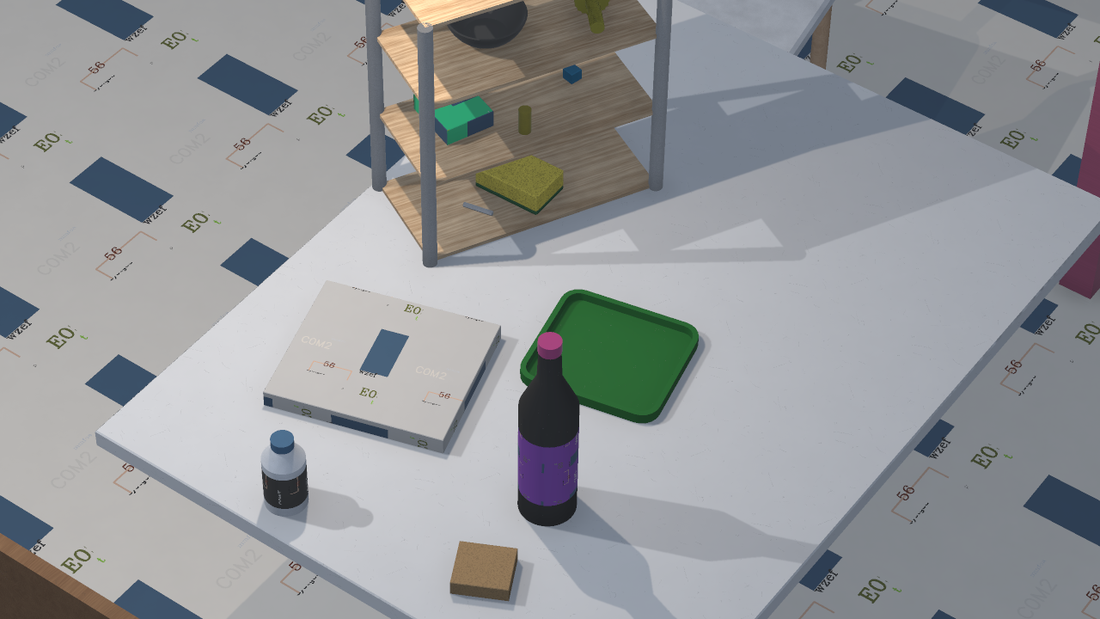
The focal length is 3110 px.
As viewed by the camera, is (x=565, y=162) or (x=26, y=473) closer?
(x=565, y=162)

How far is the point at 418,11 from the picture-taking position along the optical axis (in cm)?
399.1

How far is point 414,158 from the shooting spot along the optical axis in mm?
4205

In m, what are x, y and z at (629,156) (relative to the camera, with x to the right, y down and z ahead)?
(0.113, -0.217, 4.417)

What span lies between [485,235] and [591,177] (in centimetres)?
19.0

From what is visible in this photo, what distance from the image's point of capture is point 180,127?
18.035ft

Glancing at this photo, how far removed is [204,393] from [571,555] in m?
0.554

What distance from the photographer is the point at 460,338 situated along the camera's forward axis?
413.5 cm

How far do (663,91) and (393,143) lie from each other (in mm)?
1306

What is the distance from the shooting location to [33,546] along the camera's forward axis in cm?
482.2

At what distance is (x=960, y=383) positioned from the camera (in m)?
4.127

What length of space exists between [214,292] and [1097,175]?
58.05 inches

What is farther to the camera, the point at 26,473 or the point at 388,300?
the point at 26,473

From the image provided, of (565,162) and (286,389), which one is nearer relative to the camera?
(286,389)

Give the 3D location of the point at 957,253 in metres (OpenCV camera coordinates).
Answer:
(0.564, -0.078, 4.297)

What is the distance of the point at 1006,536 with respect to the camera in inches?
191.31

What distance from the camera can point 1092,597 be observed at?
4776mm

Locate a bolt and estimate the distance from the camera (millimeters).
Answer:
(593, 13), 4158 millimeters

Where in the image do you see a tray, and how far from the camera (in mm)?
(617, 354), 4150 mm
